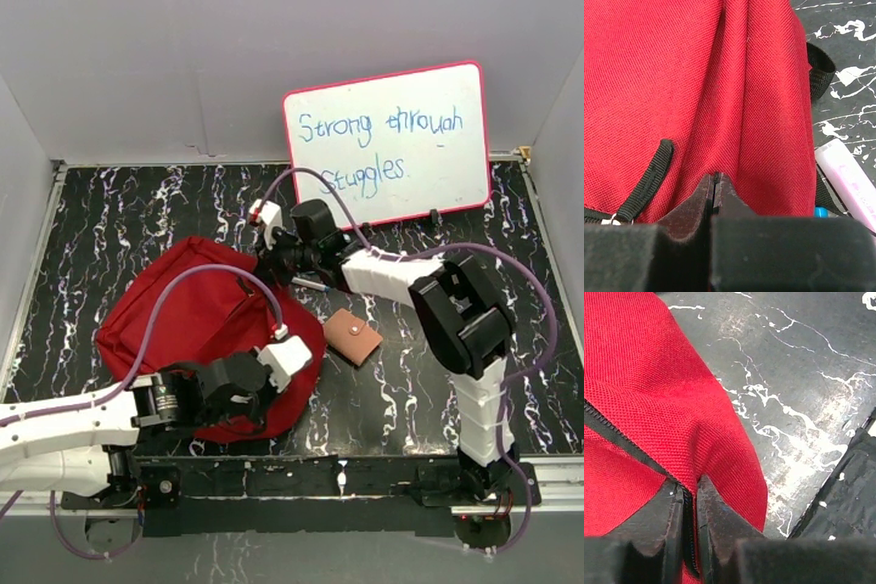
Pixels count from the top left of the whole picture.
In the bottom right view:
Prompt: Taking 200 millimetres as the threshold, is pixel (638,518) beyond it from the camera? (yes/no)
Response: no

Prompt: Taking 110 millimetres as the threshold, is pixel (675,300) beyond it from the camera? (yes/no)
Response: yes

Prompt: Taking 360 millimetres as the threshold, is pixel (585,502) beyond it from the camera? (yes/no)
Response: no

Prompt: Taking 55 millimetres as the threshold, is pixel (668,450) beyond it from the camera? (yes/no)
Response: yes

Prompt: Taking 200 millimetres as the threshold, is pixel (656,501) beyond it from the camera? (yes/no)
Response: no

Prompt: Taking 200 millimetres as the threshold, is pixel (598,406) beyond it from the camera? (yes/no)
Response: no

